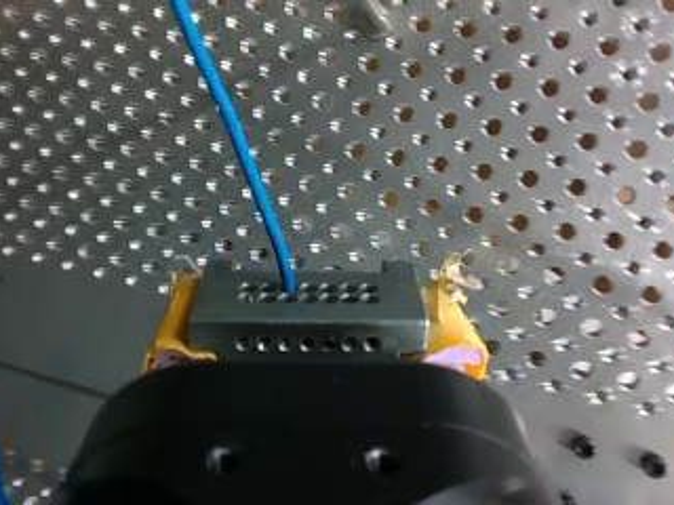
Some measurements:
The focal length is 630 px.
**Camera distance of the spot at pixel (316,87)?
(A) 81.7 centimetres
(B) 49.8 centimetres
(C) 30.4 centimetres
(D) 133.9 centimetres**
C

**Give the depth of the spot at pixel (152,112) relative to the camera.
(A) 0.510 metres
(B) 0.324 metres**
B

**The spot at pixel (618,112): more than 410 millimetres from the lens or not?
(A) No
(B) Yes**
A

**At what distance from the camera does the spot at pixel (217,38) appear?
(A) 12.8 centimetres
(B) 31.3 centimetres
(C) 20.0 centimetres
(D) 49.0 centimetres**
B

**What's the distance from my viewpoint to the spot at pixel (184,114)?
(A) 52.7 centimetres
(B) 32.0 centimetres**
B

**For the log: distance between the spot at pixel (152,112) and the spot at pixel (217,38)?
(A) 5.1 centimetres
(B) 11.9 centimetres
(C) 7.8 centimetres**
A

